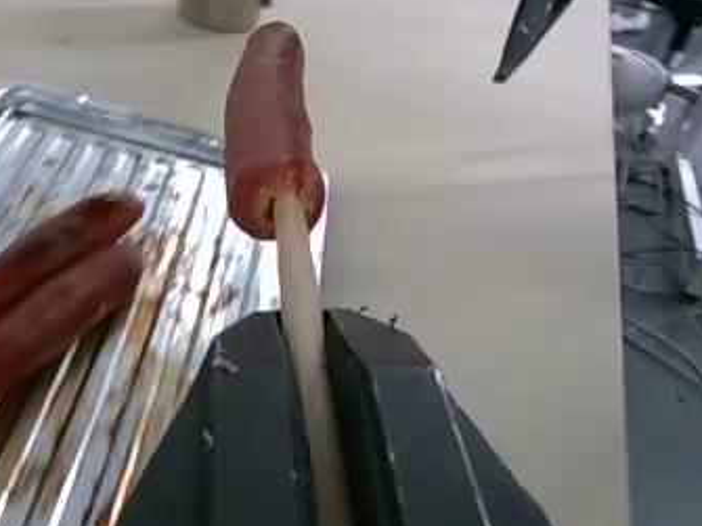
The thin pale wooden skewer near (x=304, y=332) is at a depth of 0.092 m.
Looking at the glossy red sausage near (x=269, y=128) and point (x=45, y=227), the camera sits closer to the glossy red sausage near (x=269, y=128).
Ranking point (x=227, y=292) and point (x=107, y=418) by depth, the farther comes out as point (x=227, y=292).
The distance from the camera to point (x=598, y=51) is 0.576 m.
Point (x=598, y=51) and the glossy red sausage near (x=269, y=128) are 0.491 m apart.
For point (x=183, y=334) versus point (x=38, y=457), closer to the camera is point (x=38, y=457).
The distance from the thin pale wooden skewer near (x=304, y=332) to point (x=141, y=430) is 0.122 m.
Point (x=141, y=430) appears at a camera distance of 0.199 m.
